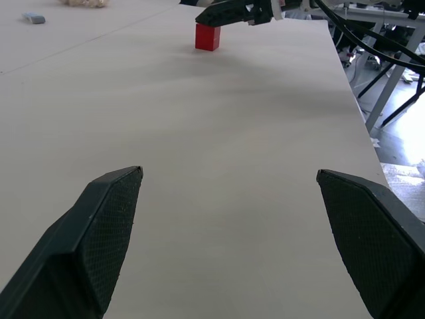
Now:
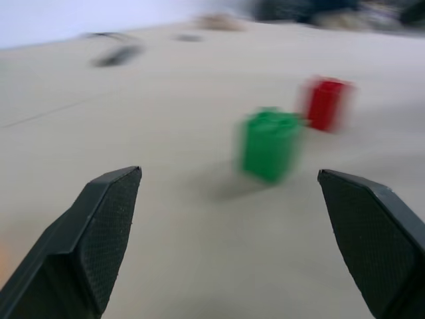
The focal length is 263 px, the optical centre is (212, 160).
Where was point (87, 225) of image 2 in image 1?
on the gripper
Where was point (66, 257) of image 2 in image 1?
on the gripper
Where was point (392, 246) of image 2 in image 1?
on the gripper
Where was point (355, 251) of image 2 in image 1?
on the gripper
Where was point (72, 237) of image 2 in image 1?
on the gripper
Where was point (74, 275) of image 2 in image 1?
on the gripper
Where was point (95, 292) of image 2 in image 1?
on the gripper
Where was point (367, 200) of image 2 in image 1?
on the gripper
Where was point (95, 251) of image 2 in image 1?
on the gripper
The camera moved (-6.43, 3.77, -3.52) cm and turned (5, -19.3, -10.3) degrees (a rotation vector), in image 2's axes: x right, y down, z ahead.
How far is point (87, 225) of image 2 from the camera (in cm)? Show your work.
In image 1: it moves with the camera, so can't triangulate
Depth by eye ≈ 6.1 cm
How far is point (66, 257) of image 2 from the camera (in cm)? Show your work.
In image 1: it moves with the camera, so can't triangulate
Depth by eye ≈ 5.6 cm
